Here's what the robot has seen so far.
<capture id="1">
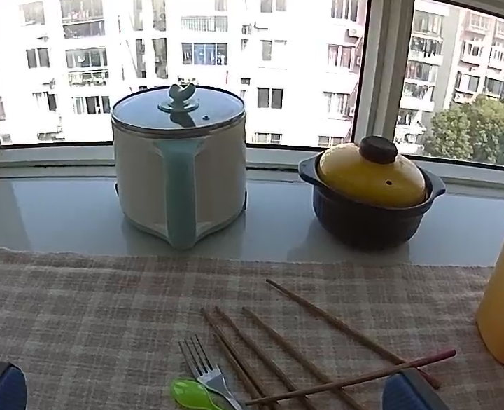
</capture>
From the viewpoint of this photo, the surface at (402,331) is 424 mm away.
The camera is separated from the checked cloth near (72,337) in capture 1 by 388 mm.
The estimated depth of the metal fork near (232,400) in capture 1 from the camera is 341 mm.
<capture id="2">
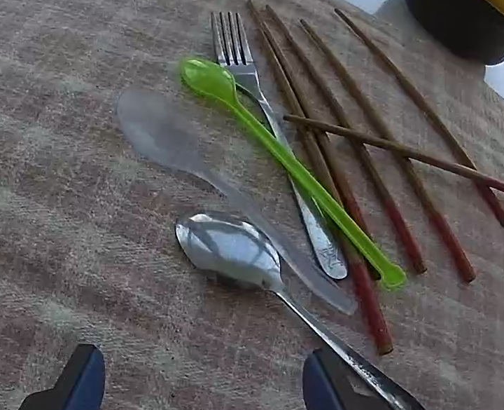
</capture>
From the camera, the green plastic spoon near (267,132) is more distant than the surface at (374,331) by 31 mm.
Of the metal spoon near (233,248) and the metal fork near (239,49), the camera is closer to the metal spoon.
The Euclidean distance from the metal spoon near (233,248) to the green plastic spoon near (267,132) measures 70 mm.
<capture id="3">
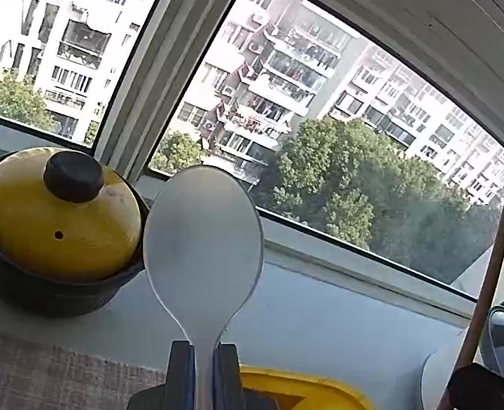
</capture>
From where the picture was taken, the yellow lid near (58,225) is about 303 mm away.
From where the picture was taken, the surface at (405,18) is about 384 mm away.
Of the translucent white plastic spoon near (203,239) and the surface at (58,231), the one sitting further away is the surface at (58,231).
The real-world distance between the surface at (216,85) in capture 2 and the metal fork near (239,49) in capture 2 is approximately 48 mm.
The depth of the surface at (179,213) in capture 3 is 135 mm.
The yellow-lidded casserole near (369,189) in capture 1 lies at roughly 499 mm from the camera.
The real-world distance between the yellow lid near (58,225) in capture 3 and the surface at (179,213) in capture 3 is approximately 208 mm.
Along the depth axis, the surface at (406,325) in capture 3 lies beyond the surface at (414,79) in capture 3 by 168 mm.
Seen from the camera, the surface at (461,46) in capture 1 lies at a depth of 619 mm.
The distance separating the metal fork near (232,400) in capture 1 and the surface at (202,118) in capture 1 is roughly 306 mm.
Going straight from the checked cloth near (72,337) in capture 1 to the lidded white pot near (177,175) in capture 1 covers 196 mm.
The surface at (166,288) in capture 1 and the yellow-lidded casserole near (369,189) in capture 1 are 260 mm apart.
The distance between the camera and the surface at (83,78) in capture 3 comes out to 448 mm.
